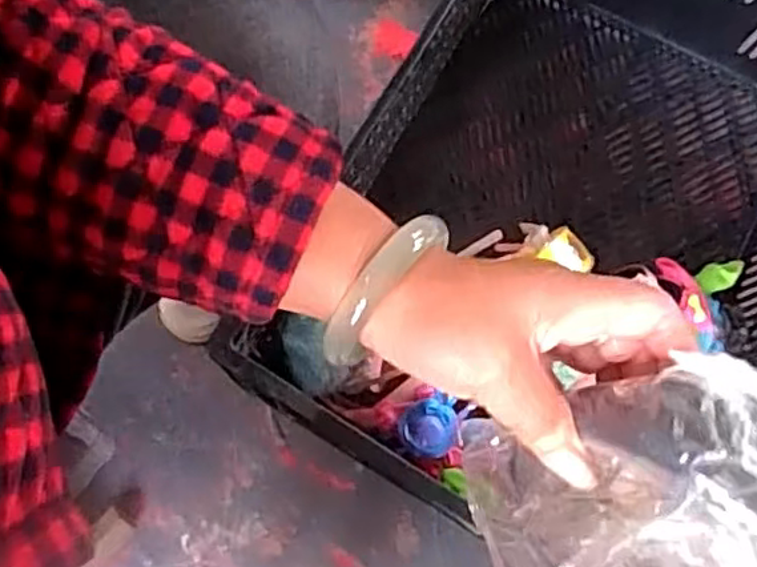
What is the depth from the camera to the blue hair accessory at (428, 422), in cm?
63.8
